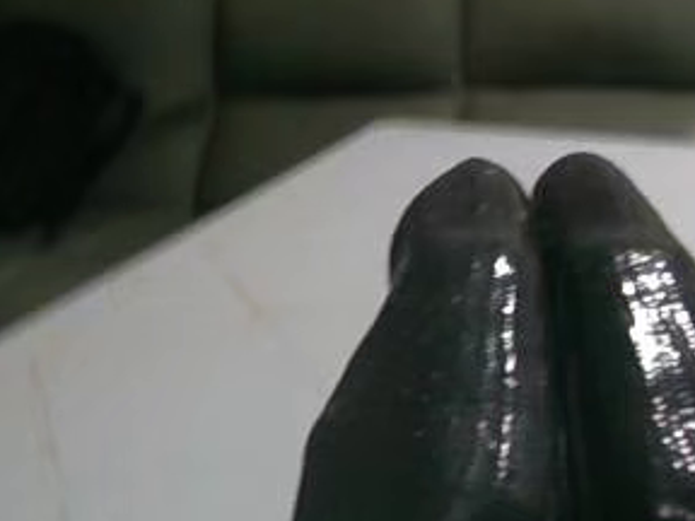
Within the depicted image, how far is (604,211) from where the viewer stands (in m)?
0.08

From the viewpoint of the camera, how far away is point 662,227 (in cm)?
8.3

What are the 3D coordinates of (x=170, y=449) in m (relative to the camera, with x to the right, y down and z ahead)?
(-0.067, 0.071, 0.397)

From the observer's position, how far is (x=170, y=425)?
0.41 m

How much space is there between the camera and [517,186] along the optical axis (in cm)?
9.8

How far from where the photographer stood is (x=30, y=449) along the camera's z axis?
408 millimetres

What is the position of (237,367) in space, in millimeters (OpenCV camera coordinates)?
(-48, 46, 454)

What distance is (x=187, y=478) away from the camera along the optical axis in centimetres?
37.6

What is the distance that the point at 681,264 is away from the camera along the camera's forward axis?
76mm

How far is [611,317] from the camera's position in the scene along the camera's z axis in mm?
70

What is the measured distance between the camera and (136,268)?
0.58 meters

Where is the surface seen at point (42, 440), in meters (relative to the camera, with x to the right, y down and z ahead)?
(-0.119, 0.069, 0.413)
